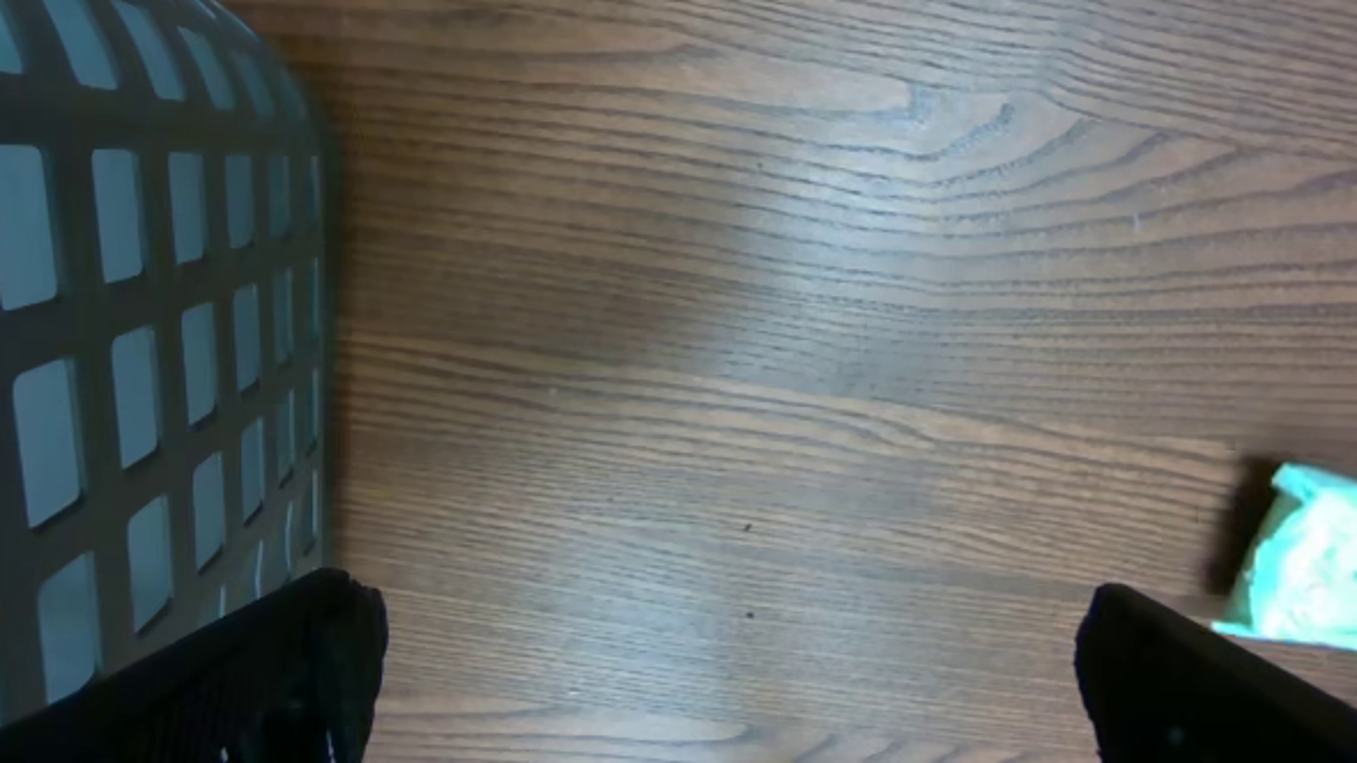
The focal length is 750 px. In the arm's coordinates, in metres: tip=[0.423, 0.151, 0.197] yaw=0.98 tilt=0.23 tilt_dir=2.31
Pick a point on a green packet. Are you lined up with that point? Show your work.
Green packet: at (1351, 559)
Spot straight below the gripper: (692, 319)
Error right in the image: about 0.269 m
Error up in the image: about -0.096 m
Image right, in the arm's axes = (cos(yaw), sin(yaw)) = (cos(0.98), sin(0.98)) = (0.557, 0.830)
Image up, in the arm's axes = (-sin(yaw), cos(yaw)) = (-0.830, 0.557)
Move = error right * image right + error up * image up = 0.269 * (0.557, 0.830) + (-0.096) * (-0.830, 0.557) = (0.230, 0.170) m
Target = tip + move = (0.423, 0.151) + (0.230, 0.170) = (0.653, 0.321) m
Distance to move = sqrt(0.230^2 + 0.170^2) = 0.286 m
Lined up (within 0.02 m)? 0.286 >= 0.02, so no
